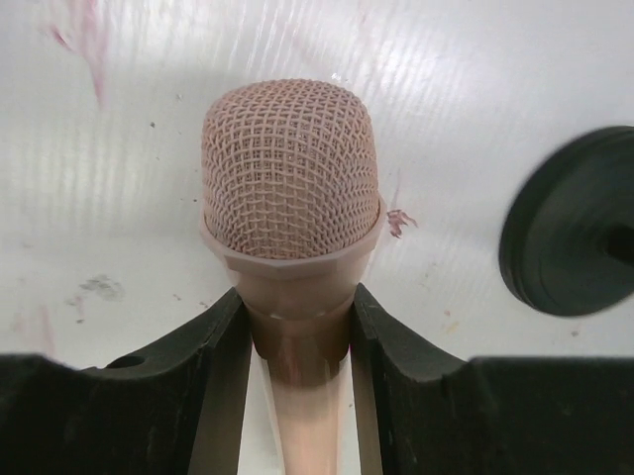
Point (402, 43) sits 159 millimetres from the camera.
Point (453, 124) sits 178 millimetres from the camera.
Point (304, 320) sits 111 millimetres from the camera.
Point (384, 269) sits 203 millimetres from the camera.
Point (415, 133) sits 176 millimetres from the camera.
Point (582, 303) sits 226 millimetres from the camera.
